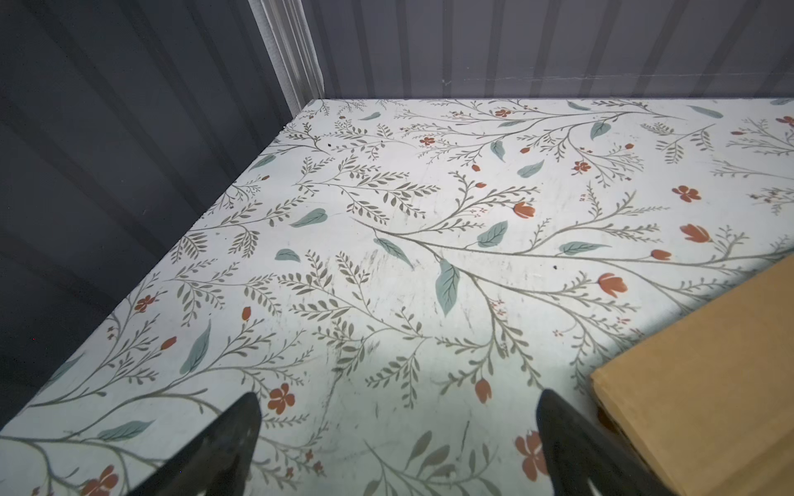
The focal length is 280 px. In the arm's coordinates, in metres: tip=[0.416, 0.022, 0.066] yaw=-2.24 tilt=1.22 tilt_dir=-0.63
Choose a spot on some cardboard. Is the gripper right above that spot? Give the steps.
Cardboard: pixel (696, 393)
Where the gripper would land: (409, 443)
Offset right in the picture ≈ 0.133 m
Offset up in the picture ≈ 0.012 m
Picture right, in the arm's axes = (cos(yaw), sin(yaw)) = (cos(-2.24), sin(-2.24)) = (-0.620, -0.784)
Picture up, in the arm's axes = (-sin(yaw), cos(yaw)) = (0.784, -0.620)
Move = offset right · picture right + offset up · picture up = 0.133 · (-0.620, -0.784) + 0.012 · (0.784, -0.620) = (-0.073, -0.112) m
Target = tip + move = (0.416, 0.022) + (-0.073, -0.112) = (0.343, -0.090) m
Distance to move = √((-0.073)² + (-0.112)²) = 0.134 m
Lined up (within 0.02 m)? 0.134 ≥ 0.02, so no
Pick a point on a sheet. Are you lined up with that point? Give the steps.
Sheet: pixel (439, 252)
Where the gripper would land: (409, 443)
Offset right in the picture ≈ 0.027 m
Offset up in the picture ≈ 0.107 m
Picture right, in the arm's axes = (cos(yaw), sin(yaw)) = (cos(-2.24), sin(-2.24)) = (-0.620, -0.784)
Picture up, in the arm's axes = (-sin(yaw), cos(yaw)) = (0.784, -0.620)
Move = offset right · picture right + offset up · picture up = 0.027 · (-0.620, -0.784) + 0.107 · (0.784, -0.620) = (0.067, -0.088) m
Target = tip + move = (0.416, 0.022) + (0.067, -0.088) = (0.483, -0.066) m
Distance to move = √(0.067² + (-0.088)²) = 0.111 m
Lined up (within 0.02 m)? 0.111 ≥ 0.02, so no
